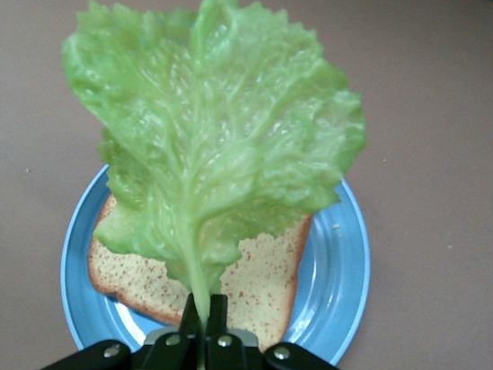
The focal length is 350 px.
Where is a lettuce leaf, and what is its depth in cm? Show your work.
Pixel: (212, 144)
Edge pixels: (88, 7), (289, 226)
Size in pixels = sqrt((289 - 88)^2 + (226 - 7)^2) = 297 px
Physical size: about 11.3 cm
Distance = focal length * physical size / size in pixels = 350 * 11.3 / 297 = 13.3 cm
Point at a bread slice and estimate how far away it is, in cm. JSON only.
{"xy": [252, 283], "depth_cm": 21.4}
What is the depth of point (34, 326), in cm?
24.1
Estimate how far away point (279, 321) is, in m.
0.21
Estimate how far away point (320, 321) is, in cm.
21.5
